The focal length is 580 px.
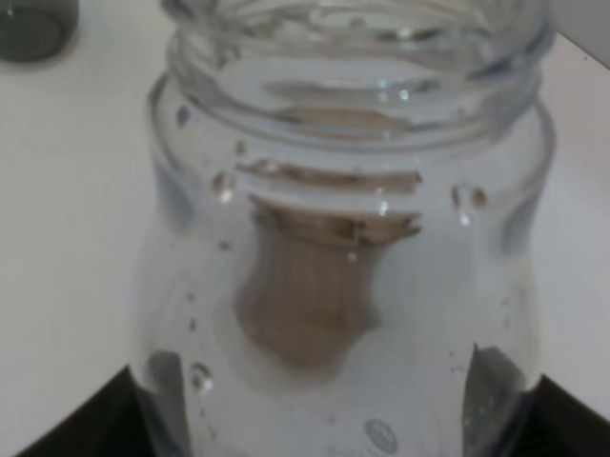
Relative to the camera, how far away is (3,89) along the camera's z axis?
0.323m

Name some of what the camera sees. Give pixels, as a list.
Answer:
- bottle [353, 190]
- amber cup [300, 305]

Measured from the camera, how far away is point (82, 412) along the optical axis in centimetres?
9.8

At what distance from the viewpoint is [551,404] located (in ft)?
0.303

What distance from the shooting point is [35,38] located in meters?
0.332

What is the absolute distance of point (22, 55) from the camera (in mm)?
331

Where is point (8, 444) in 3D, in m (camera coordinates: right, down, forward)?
(-0.125, 0.090, 0.244)

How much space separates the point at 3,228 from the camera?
28.8 cm

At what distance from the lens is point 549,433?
0.085 meters

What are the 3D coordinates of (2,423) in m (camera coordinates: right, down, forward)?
(-0.129, 0.082, 0.247)

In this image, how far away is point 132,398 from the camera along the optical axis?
0.109 metres
